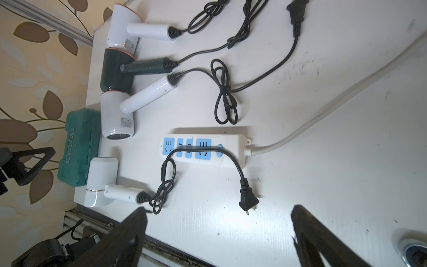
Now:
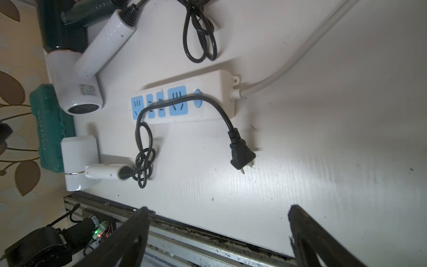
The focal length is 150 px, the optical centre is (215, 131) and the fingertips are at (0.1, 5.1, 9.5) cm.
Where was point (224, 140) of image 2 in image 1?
[234, 184]
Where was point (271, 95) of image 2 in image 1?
[274, 157]
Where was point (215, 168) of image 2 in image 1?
[224, 206]
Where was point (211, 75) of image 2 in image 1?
[232, 136]
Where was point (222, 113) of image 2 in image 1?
[238, 166]
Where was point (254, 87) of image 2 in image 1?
[262, 150]
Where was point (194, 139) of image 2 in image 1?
[209, 178]
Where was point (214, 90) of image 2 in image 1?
[233, 148]
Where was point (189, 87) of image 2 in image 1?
[214, 141]
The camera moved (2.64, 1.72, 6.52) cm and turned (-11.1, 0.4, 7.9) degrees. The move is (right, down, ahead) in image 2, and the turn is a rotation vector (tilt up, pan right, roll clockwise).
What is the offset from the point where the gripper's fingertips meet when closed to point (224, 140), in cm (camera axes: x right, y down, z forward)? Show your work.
In image 1: (234, 184)
Lens distortion: small
With the camera's turn undone = (234, 184) rotated by (11.1, -0.4, -7.9) degrees = (237, 150)
Shift in x = 237 - 224 = 13 px
Pixels from centre = 237 - 215 = 22 px
Depth = (focal length · move right - pixels from centre · move ahead) / shift = (150 · 2.64 - 22 · 6.52) / 13 = (396 - 143.44) / 13 = 252.56 / 13 = 19.4 cm
Right of the camera = (x - centre x) · depth / focal length = (224 - 215) · 19.4 / 150 = 1.2 cm
Down from the camera = (y - centre y) · depth / focal length = (140 - 131) · 19.4 / 150 = 1.2 cm
Offset = (right, down, depth) - fingertips = (1.2, 1.2, 19.4) - (0.1, 5.1, 9.5) = (1.1, -3.9, 9.9) cm
Would the fingertips close on that exact spot? no
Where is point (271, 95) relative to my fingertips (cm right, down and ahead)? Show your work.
In image 1: (274, 157)
Lens distortion: small, but non-square pixels can throw off triangulation
Estimated depth ≈ 16.3 cm
Right of the camera ≈ 6.1 cm
Down from the camera ≈ -3.7 cm
Offset = (right, down, depth) - fingertips = (6.1, -3.7, 16.3) - (0.1, 5.1, 9.5) = (6.0, -8.8, 6.8) cm
Would the fingertips close on that exact spot? no
